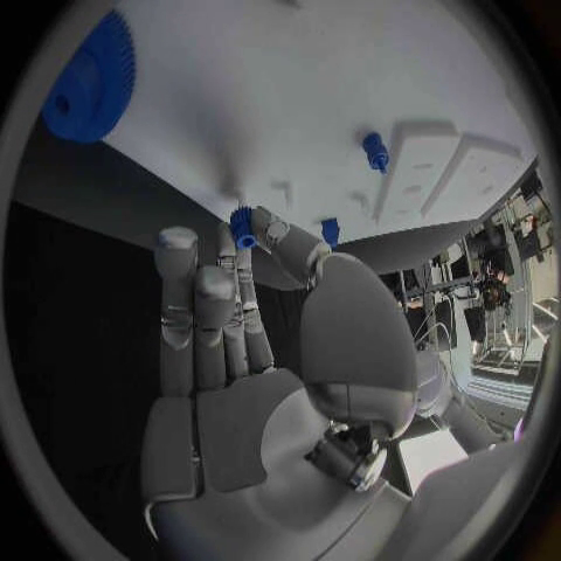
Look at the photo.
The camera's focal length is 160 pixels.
The camera is separated from the small blue peg at 374,151 by 0.073 meters.
The depth of the spot at 210,181 is 0.107 meters.
Relative to the camera, the spot at 392,167 sits at a depth of 0.089 meters.
The depth of the spot at 212,118 is 0.064 meters.
The z-distance from the camera to the spot at 387,154 is 0.072 meters.
